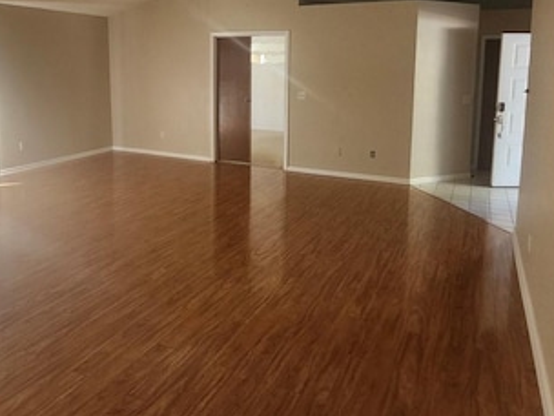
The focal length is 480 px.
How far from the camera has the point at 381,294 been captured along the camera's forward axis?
11.1 ft

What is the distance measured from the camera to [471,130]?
268 inches

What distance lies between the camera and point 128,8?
7255 millimetres

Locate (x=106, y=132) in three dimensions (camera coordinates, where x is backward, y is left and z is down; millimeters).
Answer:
(-8091, 3053, -1371)

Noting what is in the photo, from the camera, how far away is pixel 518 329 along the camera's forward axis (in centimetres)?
305

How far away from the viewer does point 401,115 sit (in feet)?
20.3

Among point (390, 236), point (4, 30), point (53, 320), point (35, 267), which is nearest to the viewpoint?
point (53, 320)

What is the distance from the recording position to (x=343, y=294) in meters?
3.35

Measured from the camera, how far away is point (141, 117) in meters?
7.88

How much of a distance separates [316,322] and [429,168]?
4.15 m

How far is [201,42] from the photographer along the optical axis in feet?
22.8

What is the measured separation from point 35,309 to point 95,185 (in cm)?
330

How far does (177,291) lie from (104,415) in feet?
3.83

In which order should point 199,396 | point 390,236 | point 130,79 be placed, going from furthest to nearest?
point 130,79, point 390,236, point 199,396

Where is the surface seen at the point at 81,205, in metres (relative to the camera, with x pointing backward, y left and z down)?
(-5.21, 2.22, -0.05)

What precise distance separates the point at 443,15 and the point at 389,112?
1.41 meters

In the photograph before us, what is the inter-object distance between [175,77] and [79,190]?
8.41 feet

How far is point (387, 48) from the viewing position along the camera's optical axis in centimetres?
602

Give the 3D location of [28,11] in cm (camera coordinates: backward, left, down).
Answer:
(-612, 357, -280)

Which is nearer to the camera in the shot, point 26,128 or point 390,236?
point 390,236

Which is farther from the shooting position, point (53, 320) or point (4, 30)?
point (4, 30)

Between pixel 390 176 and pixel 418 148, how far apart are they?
1.63 ft

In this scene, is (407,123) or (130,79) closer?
(407,123)
